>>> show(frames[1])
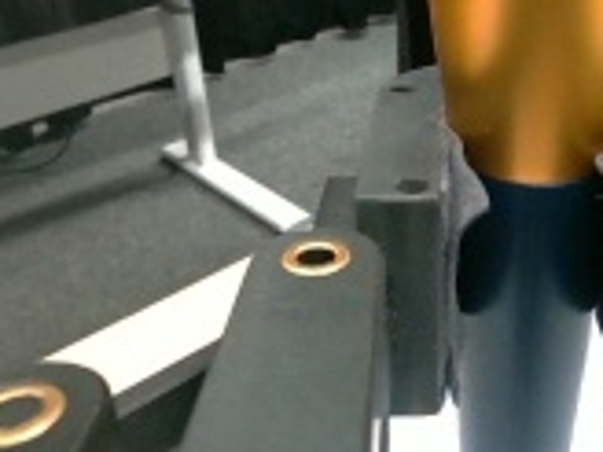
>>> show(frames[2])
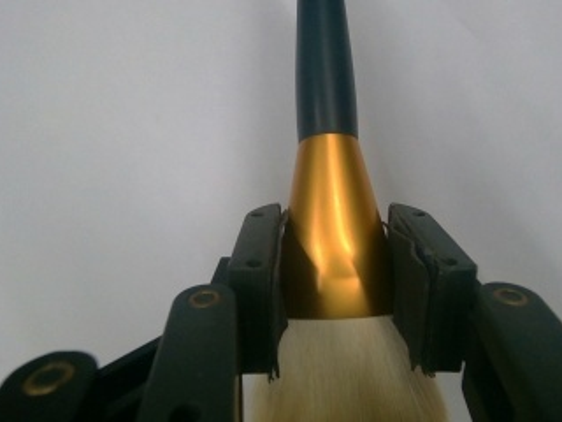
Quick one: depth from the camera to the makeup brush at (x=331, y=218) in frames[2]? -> 0.09m
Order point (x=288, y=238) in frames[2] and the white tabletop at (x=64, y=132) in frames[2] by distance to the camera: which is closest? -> point (x=288, y=238) in frames[2]
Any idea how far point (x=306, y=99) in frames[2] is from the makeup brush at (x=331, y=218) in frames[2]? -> 0.04m
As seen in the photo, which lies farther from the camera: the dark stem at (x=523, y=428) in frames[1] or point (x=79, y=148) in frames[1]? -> point (x=79, y=148) in frames[1]
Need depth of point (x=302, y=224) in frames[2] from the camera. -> 0.09m
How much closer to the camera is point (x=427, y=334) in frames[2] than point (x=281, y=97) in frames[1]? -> 2.23m
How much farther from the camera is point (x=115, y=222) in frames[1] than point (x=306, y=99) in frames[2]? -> 1.71m
